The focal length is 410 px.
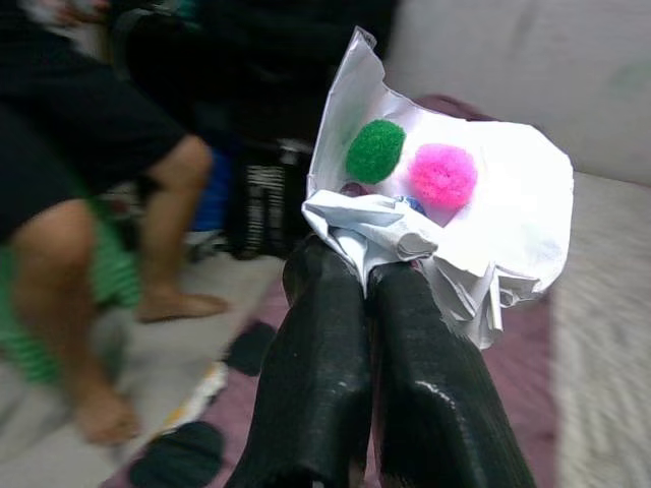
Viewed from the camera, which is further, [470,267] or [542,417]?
[542,417]

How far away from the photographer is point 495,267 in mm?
109

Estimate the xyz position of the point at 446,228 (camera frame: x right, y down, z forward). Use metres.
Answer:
(0.033, -0.003, 0.113)

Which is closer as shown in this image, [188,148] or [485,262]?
[485,262]

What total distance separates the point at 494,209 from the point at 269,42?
0.930 metres

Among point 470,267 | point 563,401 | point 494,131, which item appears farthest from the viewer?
point 563,401

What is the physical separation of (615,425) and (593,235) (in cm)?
50.2

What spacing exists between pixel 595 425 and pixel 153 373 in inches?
34.08

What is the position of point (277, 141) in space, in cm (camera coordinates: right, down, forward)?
(-12.6, -25.5, 109.0)

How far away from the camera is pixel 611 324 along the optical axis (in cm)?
65.7

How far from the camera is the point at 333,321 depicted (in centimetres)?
6.3

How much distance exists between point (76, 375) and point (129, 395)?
129mm

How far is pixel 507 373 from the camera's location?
20.23 inches

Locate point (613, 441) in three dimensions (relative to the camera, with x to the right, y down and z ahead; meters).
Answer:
(0.339, 0.239, 0.486)

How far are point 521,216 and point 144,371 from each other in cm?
102.0

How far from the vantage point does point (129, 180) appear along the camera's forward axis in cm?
89.3

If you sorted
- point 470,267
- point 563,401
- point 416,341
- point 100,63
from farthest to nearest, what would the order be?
1. point 100,63
2. point 563,401
3. point 470,267
4. point 416,341

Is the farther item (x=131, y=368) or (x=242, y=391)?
(x=131, y=368)

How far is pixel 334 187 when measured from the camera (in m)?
0.112

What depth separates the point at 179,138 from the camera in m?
0.892

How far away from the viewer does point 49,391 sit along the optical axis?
0.938 m

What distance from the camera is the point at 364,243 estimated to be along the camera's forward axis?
90 millimetres

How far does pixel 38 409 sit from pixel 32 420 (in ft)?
0.080
